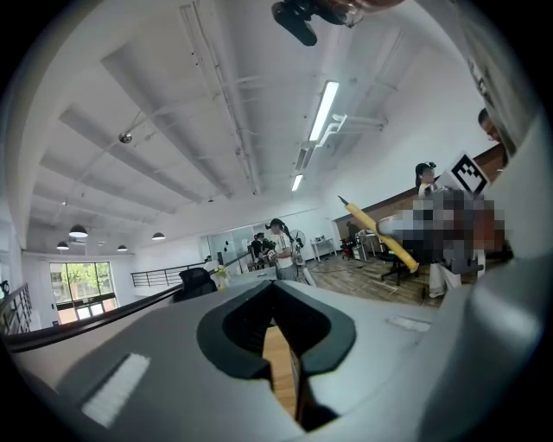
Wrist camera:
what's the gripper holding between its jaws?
nothing that i can see
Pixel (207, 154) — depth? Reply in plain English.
The depth is 9.4 ft.
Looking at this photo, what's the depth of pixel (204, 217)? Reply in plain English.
I'd estimate 17.5 ft.
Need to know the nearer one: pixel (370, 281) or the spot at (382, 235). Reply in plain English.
The nearer one is the spot at (382, 235).
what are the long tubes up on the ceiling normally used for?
they're lights, used to light up the room.
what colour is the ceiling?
the ceiling is white.
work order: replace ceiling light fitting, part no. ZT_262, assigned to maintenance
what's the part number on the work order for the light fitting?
ZT_262
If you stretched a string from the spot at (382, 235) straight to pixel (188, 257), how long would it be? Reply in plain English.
About 21.3 ft.
